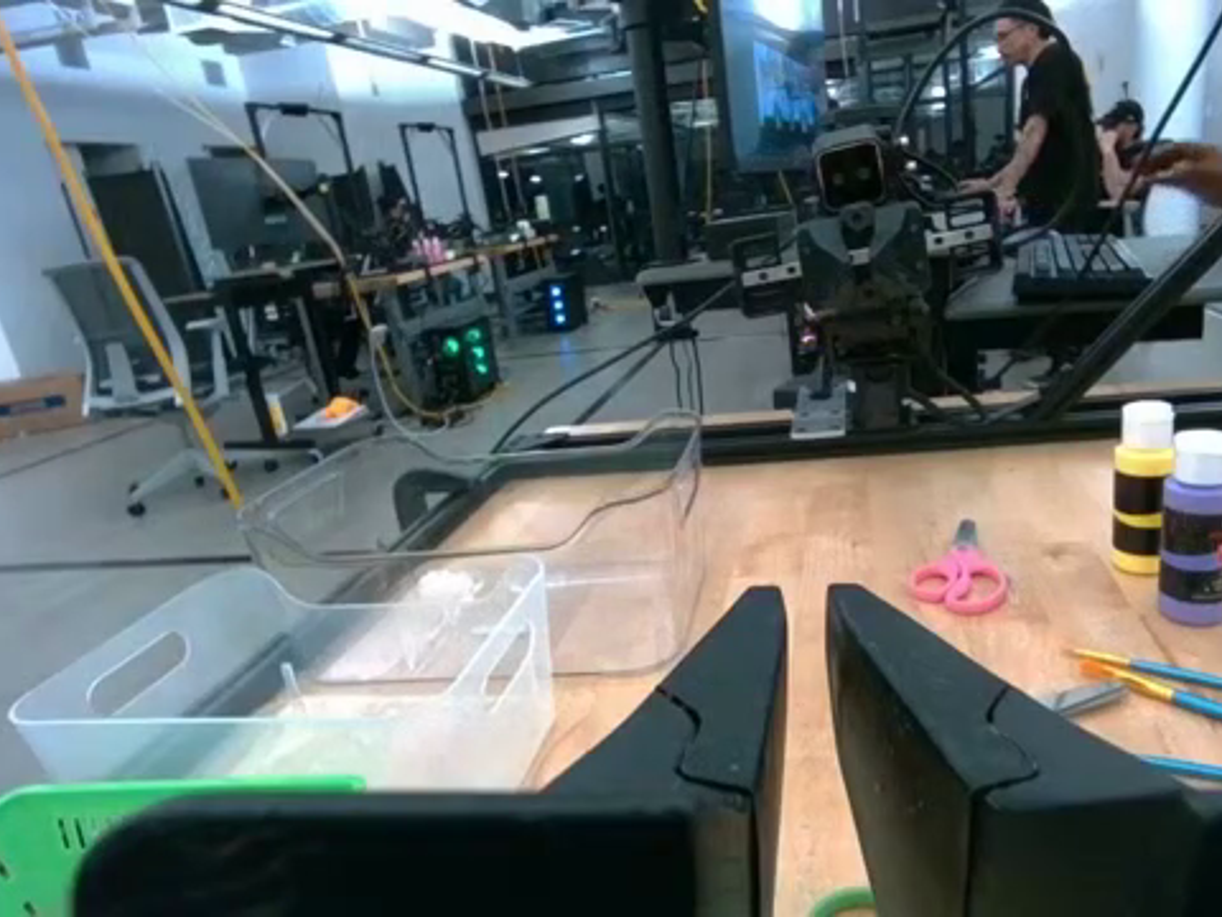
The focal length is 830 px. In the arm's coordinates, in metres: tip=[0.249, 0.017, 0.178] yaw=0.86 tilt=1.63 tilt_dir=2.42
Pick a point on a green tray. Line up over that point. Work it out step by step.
Green tray: pixel (3, 867)
Spot straight below the gripper: below the image
Gap right in the image ≈ -0.299 m
Gap up in the image ≈ 0.151 m
Image right, in the arm's axes = (cos(yaw), sin(yaw)) = (cos(0.86), sin(0.86)) = (0.652, 0.758)
Image up, in the arm's axes = (-sin(yaw), cos(yaw)) = (-0.758, 0.652)
Move = gap right × image right + gap up × image up = -0.299 × (0.652, 0.758) + 0.151 × (-0.758, 0.652) = (-0.309, -0.128) m
New position = tip + move = (0.249, 0.017) + (-0.309, -0.128) = (-0.060, -0.111) m
Distance to move = √((-0.309)² + (-0.128)²) = 0.334 m
Lined up before the move (within 0.02 m)? 0.334 ≥ 0.02, so no
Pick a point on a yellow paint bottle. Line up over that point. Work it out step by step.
Yellow paint bottle: pixel (1146, 457)
Spot straight below the gripper: below the image
Gap right in the image ≈ 0.216 m
Gap up in the image ≈ 0.341 m
Image right, in the arm's axes = (cos(yaw), sin(yaw)) = (cos(0.86), sin(0.86)) = (0.652, 0.758)
Image up, in the arm's axes = (-sin(yaw), cos(yaw)) = (-0.758, 0.652)
Move = gap right × image right + gap up × image up = 0.216 × (0.652, 0.758) + 0.341 × (-0.758, 0.652) = (-0.118, 0.386) m
New position = tip + move = (0.249, 0.017) + (-0.118, 0.386) = (0.131, 0.403) m
Distance to move = √((-0.118)² + 0.386²) = 0.404 m
Lined up before the move (within 0.02 m)? 0.404 ≥ 0.02, so no
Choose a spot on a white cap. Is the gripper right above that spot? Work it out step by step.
White cap: pixel (1202, 444)
Spot straight below the gripper: below the image
Gap right in the image ≈ 0.220 m
Gap up in the image ≈ 0.293 m
Image right, in the arm's axes = (cos(yaw), sin(yaw)) = (cos(0.86), sin(0.86)) = (0.652, 0.758)
Image up, in the arm's axes = (-sin(yaw), cos(yaw)) = (-0.758, 0.652)
Move = gap right × image right + gap up × image up = 0.220 × (0.652, 0.758) + 0.293 × (-0.758, 0.652) = (-0.079, 0.358) m
New position = tip + move = (0.249, 0.017) + (-0.079, 0.358) = (0.170, 0.375) m
Distance to move = √((-0.079)² + 0.358²) = 0.367 m
Lined up (within 0.02 m)? 0.367 ≥ 0.02, so no
